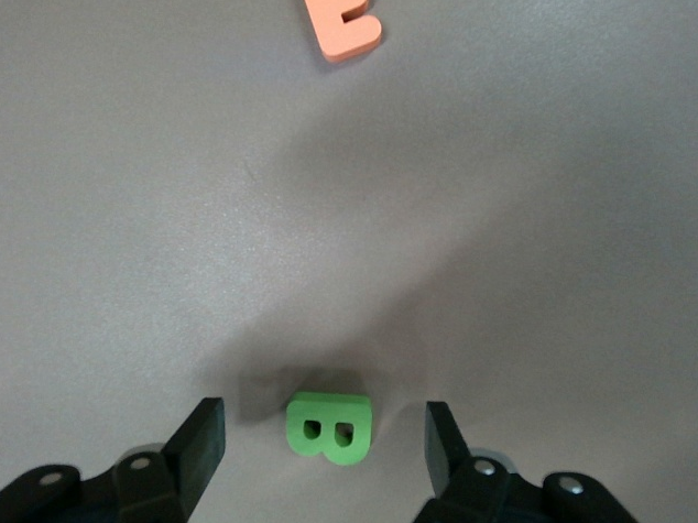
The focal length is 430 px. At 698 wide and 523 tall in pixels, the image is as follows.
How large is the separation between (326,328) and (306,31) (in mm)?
103

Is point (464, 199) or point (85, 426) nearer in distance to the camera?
point (464, 199)

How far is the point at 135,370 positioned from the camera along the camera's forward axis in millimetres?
164

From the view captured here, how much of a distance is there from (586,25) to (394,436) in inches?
6.18

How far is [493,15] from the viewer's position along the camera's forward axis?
13.9cm

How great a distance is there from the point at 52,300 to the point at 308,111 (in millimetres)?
120

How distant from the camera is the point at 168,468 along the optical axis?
114 millimetres

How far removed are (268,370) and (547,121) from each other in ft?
0.435

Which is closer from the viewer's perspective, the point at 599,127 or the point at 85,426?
the point at 599,127

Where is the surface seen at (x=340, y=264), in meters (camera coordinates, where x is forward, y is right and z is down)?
(0.153, -0.003, 0.001)

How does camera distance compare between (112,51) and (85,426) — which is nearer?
(112,51)

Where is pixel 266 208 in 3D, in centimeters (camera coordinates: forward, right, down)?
(15.2, -2.9, -1.9)

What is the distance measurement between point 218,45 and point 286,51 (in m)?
0.024

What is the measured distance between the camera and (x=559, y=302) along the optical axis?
15.1 cm

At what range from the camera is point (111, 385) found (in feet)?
0.542

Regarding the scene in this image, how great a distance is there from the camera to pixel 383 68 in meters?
0.143

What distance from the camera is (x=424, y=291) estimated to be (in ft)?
0.502

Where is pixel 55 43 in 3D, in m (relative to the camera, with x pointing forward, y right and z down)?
(0.149, -0.102, -0.076)

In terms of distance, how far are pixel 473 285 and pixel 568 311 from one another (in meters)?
0.035

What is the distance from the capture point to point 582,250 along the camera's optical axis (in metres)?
0.148

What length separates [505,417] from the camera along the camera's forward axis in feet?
0.517
